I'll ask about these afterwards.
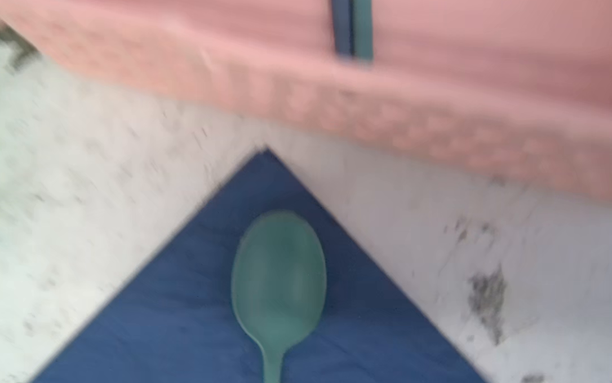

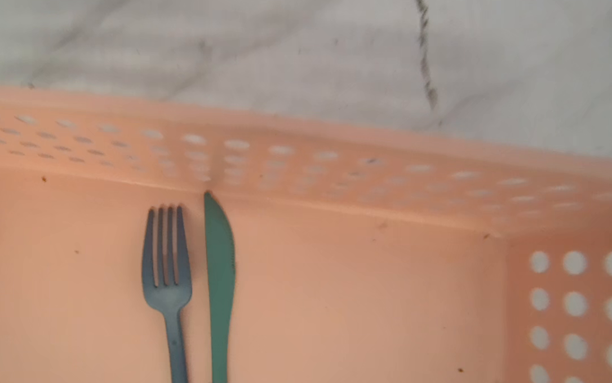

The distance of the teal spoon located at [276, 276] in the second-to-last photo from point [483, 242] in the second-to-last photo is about 3.7 inches.
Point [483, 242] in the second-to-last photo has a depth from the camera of 7.5 inches.
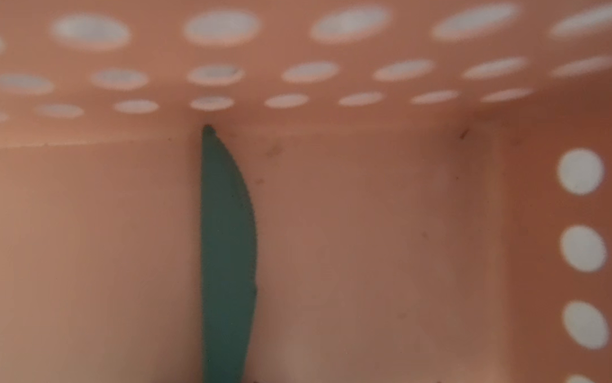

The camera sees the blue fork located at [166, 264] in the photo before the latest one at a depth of 6.6 inches.
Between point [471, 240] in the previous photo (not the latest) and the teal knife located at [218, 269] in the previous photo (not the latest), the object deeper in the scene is point [471, 240] in the previous photo (not the latest).
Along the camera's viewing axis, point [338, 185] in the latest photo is 3.9 inches out.
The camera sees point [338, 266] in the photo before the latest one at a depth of 7.7 inches.
